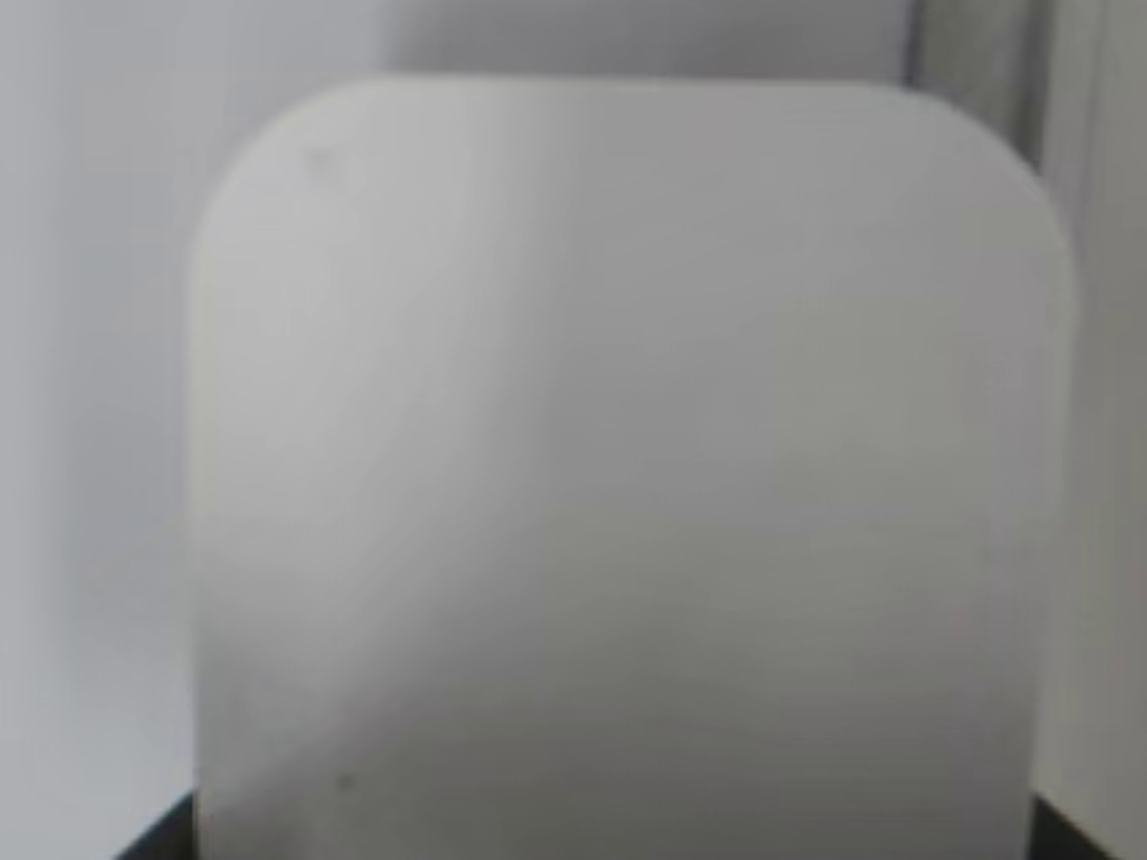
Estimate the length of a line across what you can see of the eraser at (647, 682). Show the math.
True span ~ 5.9 cm
Edges: (199, 682), (1037, 682)
Apparent span = 1037 - 199 = 838 px
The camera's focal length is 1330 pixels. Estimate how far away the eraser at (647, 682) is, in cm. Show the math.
Distance from the camera = focal length * true span / apparent span = 1330 * 5.9 / 838 = 9.4 cm
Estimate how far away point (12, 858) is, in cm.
15.9
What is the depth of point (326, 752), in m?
0.093
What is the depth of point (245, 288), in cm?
9.0
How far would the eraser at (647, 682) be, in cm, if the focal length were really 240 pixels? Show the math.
Distance from the camera = focal length * true span / apparent span = 240 * 5.9 / 838 = 1.7 cm
